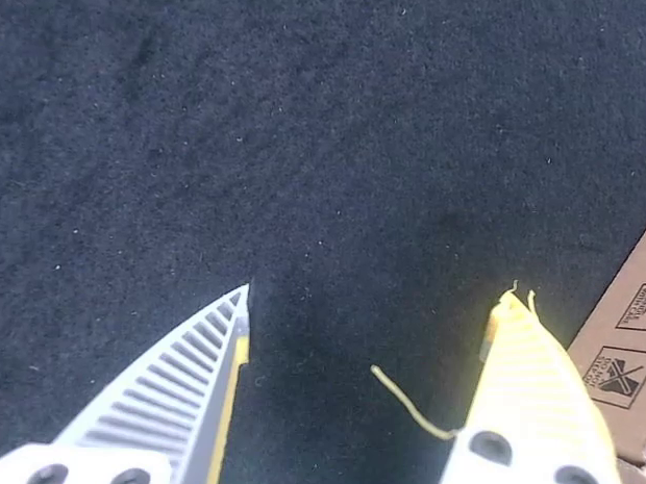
I need to know which of the spot at pixel (135, 337) and the spot at pixel (366, 56) is farther from the camera.
[A] the spot at pixel (366, 56) [B] the spot at pixel (135, 337)
-> A
From this vantage point, how far off is the spot at pixel (275, 396)?
[A] 159 mm [B] 74 mm
-> A
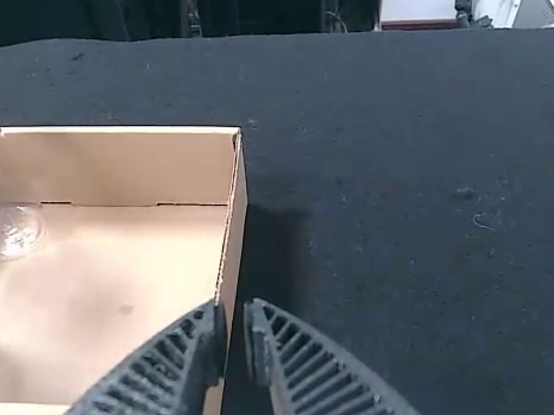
I need to know which of the spot at pixel (199, 346) and the spot at pixel (530, 152) is farther from the camera.
[A] the spot at pixel (199, 346) [B] the spot at pixel (530, 152)
-> B
From this vantage point, how far off is the spot at pixel (458, 55)?
[A] 368 mm [B] 595 mm
-> A
